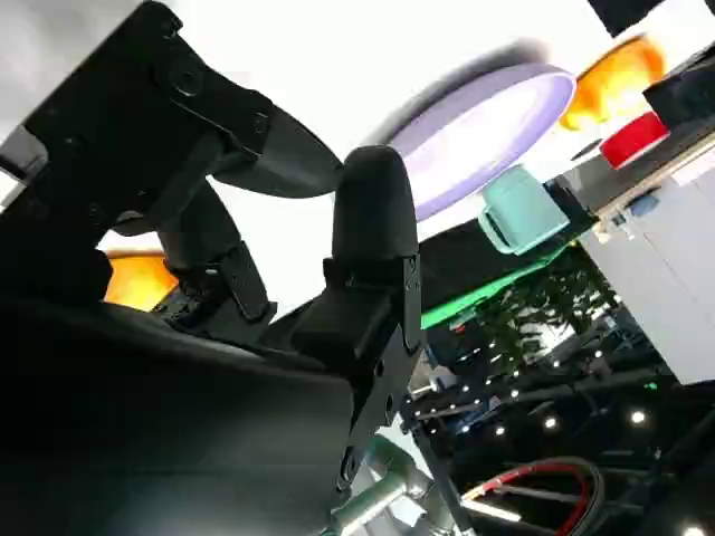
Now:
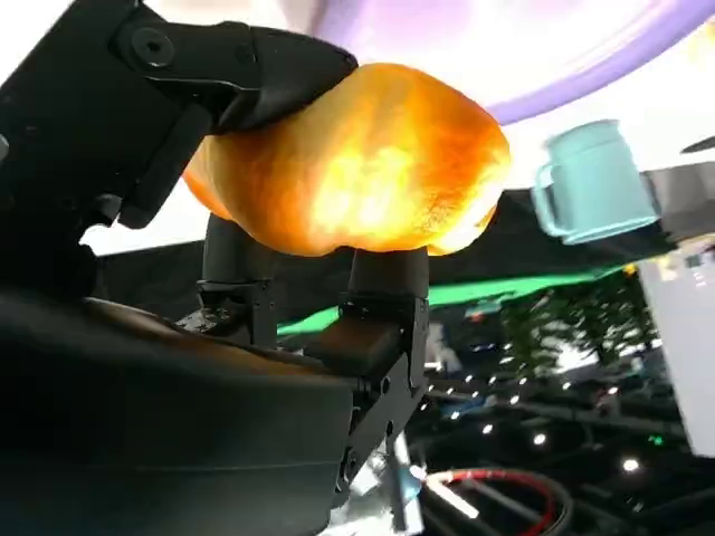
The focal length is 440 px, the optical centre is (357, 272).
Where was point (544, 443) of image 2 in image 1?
[556, 426]
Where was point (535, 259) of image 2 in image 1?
[494, 266]
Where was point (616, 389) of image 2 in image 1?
[600, 351]
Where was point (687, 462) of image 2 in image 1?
[683, 397]
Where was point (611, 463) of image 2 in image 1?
[621, 422]
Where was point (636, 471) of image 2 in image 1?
[644, 422]
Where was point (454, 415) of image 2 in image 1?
[464, 429]
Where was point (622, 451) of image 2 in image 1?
[627, 407]
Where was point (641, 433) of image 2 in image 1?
[637, 384]
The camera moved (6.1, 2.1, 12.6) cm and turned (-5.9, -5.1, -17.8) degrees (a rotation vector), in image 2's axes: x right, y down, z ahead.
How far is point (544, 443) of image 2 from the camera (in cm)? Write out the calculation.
In image 1: (556, 426)
Lens distortion: small
Corrected for the turn = (556, 426) rotated by (5.9, 5.1, 17.8) degrees = (545, 441)
Parallax in y = 441 − 443 = -2 px, too small to triangulate
Depth by eye ≈ 405.8 cm
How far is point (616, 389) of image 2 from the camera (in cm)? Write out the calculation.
In image 1: (600, 351)
Lens distortion: small
Corrected for the turn = (600, 351) rotated by (5.9, 5.1, 17.8) degrees = (616, 387)
Parallax in y = 387 − 389 = -2 px, too small to triangulate
Depth by eye ≈ 380.5 cm
